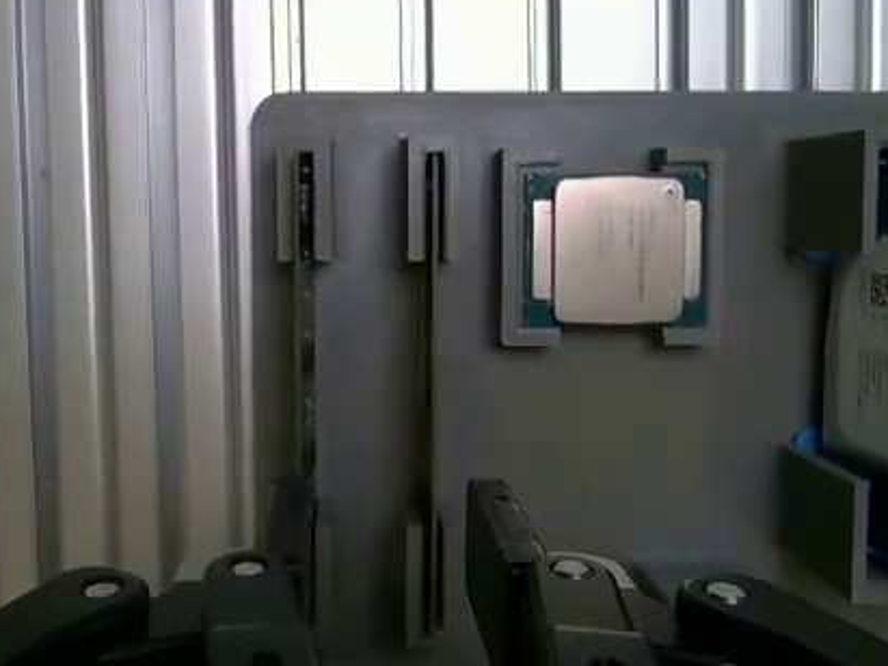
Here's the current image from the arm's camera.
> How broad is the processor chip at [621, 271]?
Just about 3.8 cm.
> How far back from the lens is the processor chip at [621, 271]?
It's roughly 24.3 cm from the lens.
